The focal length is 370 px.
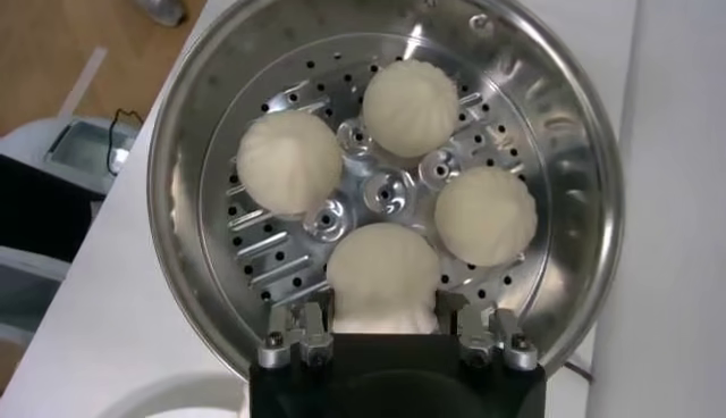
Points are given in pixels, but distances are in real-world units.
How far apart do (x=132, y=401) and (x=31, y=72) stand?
1.403m

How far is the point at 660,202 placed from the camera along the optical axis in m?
0.422

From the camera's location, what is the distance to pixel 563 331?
0.700ft

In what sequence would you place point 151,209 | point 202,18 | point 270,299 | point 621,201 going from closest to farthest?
1. point 151,209
2. point 621,201
3. point 270,299
4. point 202,18

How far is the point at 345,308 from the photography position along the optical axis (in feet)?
0.752

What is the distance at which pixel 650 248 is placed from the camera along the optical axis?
0.413 metres

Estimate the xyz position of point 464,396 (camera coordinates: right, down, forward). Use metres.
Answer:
(0.033, 0.064, 0.126)

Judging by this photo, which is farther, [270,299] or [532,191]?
[532,191]

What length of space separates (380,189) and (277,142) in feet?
0.299

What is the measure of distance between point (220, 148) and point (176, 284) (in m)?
0.121

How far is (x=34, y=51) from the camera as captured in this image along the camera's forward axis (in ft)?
4.133

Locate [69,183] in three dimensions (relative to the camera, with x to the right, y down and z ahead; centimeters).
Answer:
(-66.2, -6.0, 81.8)

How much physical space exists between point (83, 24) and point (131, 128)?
65.1 centimetres

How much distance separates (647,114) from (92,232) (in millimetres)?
698

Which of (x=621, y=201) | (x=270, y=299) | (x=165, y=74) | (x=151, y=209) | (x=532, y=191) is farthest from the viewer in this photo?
(x=165, y=74)

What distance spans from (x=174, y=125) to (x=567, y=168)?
26.4cm

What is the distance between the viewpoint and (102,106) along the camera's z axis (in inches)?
48.63

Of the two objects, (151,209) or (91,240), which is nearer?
(151,209)

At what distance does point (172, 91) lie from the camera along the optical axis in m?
0.226

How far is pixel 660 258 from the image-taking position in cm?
40.1

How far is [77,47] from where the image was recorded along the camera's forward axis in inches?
50.33

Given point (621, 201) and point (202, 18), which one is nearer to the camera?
point (621, 201)

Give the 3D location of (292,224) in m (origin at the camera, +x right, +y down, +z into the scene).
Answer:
(-0.058, 0.010, 0.285)
